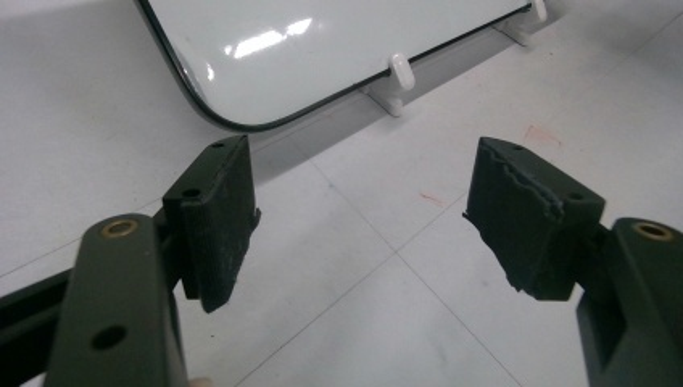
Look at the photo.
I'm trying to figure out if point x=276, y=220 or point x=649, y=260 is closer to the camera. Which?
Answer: point x=649, y=260
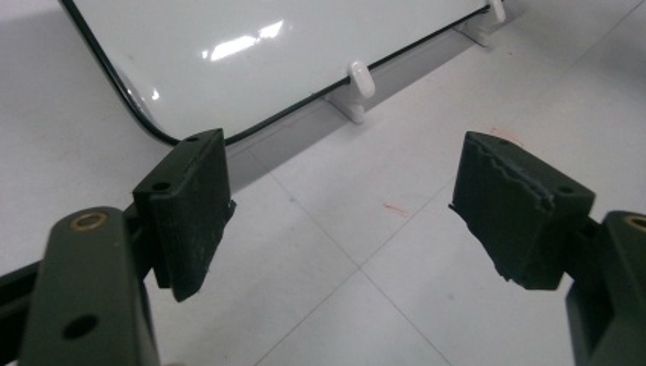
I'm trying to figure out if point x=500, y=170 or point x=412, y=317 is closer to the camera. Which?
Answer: point x=500, y=170
